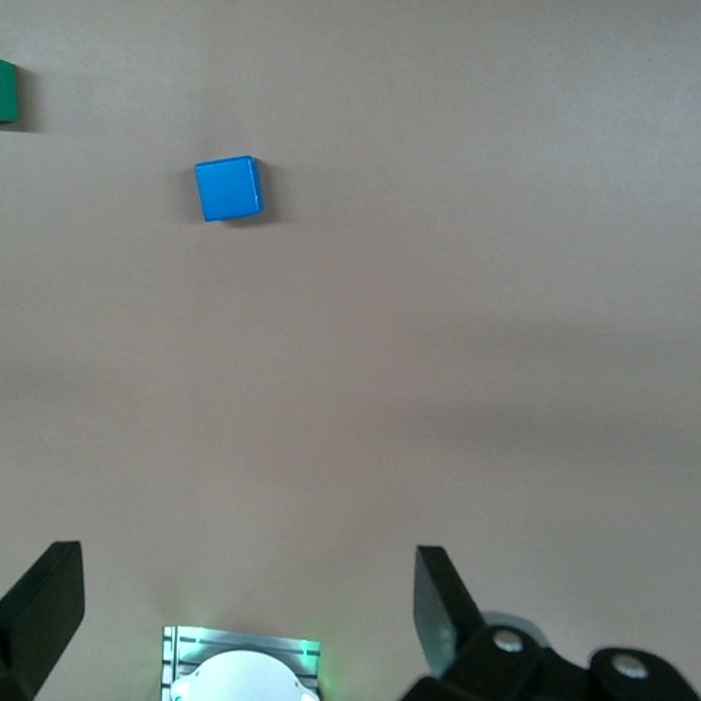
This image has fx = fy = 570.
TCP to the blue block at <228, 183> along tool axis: 34.0cm
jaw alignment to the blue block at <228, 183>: 4.1cm to the left; 16.6cm up
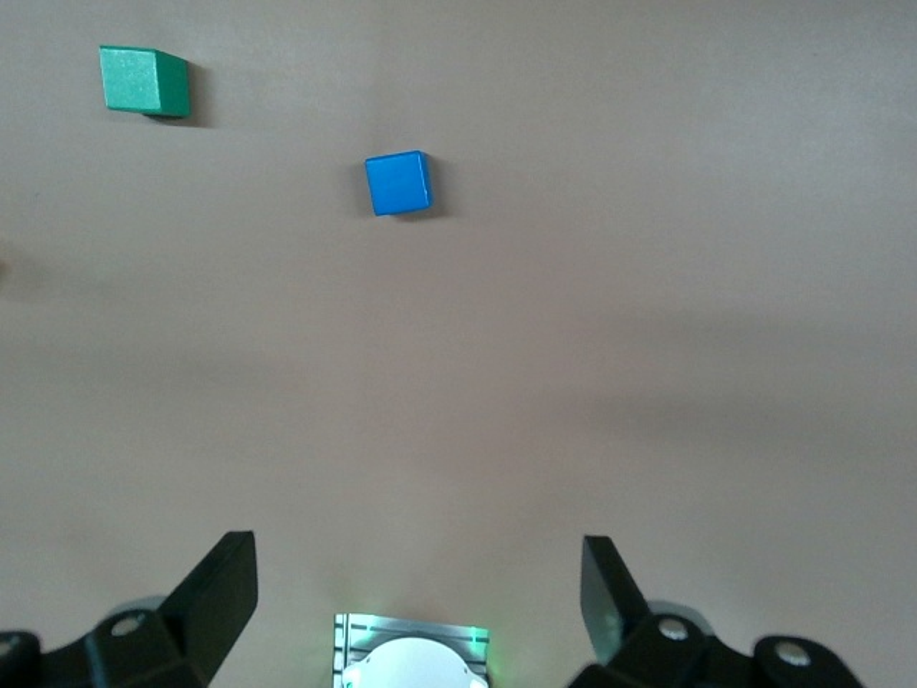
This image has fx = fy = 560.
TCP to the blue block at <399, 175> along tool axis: 33.6cm
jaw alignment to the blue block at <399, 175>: 4.0cm to the left; 16.9cm up
